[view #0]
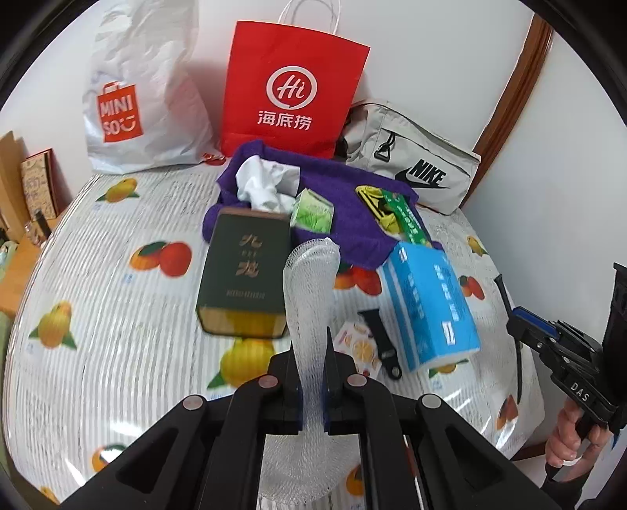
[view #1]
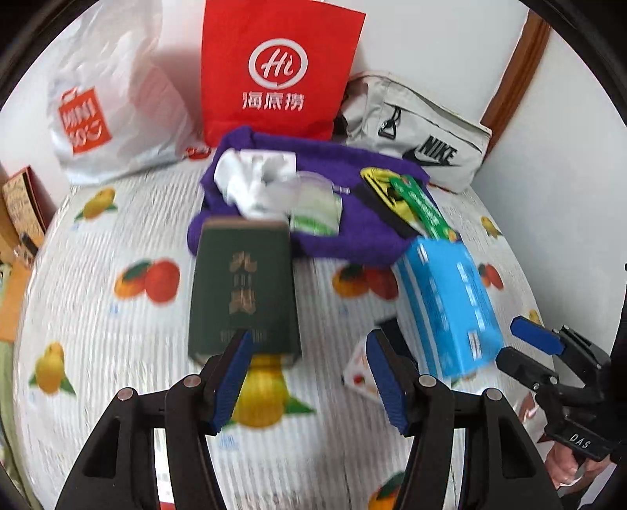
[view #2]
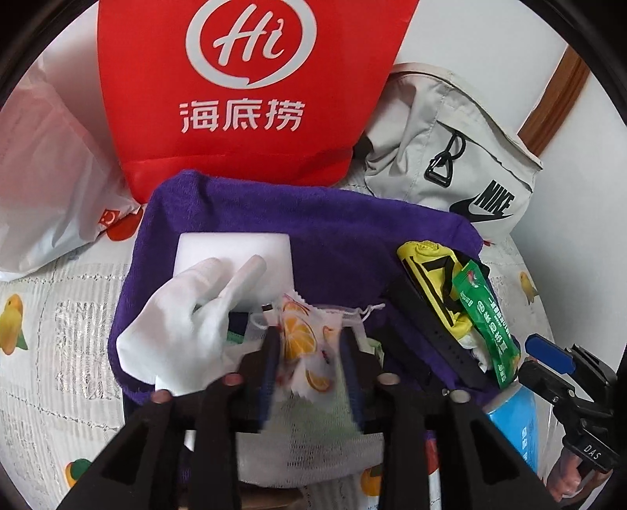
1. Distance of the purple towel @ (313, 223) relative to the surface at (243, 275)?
11.0 centimetres
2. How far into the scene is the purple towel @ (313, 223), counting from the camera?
21.7 centimetres
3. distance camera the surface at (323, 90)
14.5 centimetres
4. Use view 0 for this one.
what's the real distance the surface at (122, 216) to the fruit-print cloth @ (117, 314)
15.9 centimetres
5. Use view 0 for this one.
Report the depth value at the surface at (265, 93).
32.2 centimetres
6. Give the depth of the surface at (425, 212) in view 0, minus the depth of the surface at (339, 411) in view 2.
38.1 centimetres
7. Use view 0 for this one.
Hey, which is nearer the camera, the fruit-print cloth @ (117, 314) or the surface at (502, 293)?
the surface at (502, 293)
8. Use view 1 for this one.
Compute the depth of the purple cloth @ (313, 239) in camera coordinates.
24.3 centimetres
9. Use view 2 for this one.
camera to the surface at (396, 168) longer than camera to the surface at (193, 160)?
yes
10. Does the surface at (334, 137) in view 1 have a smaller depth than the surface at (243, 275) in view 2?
no
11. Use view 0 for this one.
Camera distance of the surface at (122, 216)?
26.7 centimetres
